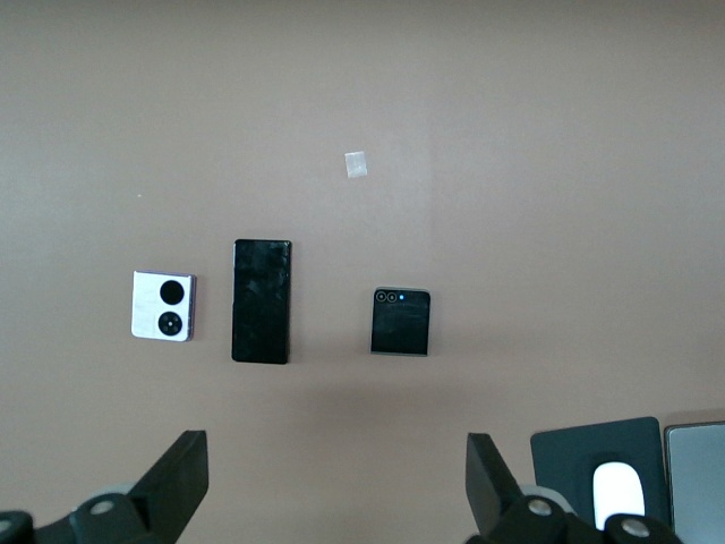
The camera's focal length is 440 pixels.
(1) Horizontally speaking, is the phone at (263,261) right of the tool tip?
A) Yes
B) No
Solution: B
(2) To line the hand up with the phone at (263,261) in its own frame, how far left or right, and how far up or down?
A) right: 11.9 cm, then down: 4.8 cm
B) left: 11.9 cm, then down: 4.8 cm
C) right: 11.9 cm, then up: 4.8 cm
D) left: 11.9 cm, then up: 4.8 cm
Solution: D
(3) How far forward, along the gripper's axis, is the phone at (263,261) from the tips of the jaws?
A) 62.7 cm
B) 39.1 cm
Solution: B
